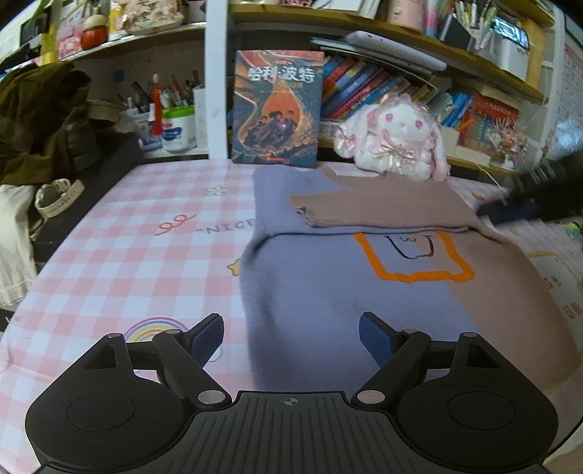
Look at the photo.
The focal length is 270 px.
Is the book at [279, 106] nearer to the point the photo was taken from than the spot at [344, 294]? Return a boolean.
false

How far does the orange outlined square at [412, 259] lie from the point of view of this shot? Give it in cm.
It's 28.7 cm away.

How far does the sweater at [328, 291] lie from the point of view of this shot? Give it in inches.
About 9.5 in from the camera.

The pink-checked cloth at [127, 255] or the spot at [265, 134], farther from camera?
The spot at [265, 134] is further away.

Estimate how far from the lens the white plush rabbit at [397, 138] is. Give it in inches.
Around 18.5 in.

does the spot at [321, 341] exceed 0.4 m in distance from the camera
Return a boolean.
false

